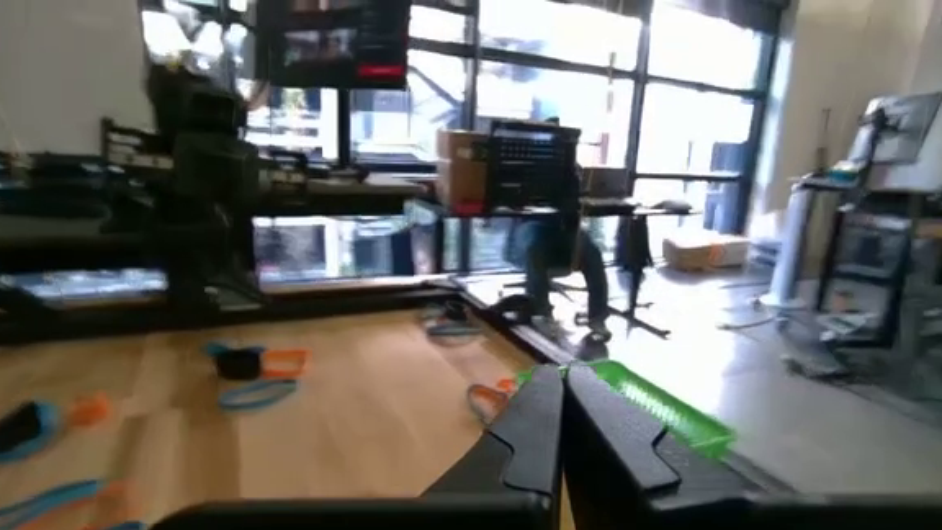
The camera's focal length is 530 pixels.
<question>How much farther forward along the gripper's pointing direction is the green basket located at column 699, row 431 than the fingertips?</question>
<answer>Looks like 0.250 m.</answer>
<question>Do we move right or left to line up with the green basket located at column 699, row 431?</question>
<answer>Right!</answer>
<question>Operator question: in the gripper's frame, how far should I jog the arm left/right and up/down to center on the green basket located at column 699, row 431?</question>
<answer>Move 0.130 m to the right and 0.187 m down.</answer>
